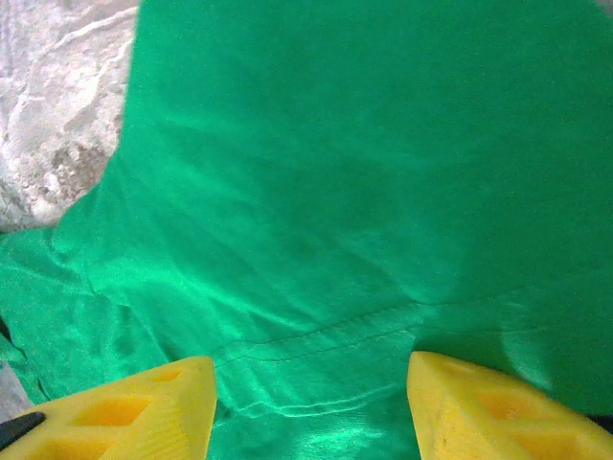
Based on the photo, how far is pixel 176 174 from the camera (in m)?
0.120

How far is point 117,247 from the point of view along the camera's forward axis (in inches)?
5.66

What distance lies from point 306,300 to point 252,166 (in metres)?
0.040

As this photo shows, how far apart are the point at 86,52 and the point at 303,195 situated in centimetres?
10.8

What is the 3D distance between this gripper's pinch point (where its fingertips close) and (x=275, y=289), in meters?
0.027

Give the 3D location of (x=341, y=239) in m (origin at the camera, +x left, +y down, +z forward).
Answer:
(-0.009, 0.002, 0.096)

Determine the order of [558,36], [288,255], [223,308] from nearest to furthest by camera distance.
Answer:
[558,36] < [288,255] < [223,308]

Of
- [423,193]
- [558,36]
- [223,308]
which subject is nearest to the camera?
[558,36]

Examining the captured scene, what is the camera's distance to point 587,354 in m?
0.074

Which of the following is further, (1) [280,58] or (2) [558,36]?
(1) [280,58]

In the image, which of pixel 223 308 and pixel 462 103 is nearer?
pixel 462 103

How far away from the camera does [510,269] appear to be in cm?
7.6

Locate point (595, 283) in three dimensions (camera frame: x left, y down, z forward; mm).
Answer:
(-54, 10, 69)

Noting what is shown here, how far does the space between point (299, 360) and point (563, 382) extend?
66 mm

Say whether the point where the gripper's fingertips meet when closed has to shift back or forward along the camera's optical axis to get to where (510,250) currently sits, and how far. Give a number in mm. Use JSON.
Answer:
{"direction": "back", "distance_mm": 18}

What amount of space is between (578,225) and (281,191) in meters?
0.067

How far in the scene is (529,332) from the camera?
0.257ft

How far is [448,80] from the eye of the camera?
69 millimetres

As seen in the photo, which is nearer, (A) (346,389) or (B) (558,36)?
(B) (558,36)

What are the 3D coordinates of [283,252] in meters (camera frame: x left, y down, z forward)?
(0.007, 0.006, 0.105)

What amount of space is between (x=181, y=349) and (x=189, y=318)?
2.0 centimetres

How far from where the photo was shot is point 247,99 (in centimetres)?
9.7

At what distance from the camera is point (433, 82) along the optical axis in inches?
2.79

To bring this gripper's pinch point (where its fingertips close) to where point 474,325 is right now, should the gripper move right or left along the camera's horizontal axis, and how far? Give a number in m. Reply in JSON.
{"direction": "right", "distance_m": 0.037}

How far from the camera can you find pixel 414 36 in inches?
2.75

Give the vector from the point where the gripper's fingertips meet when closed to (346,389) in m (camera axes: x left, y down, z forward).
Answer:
(-0.010, 0.010, 0.012)
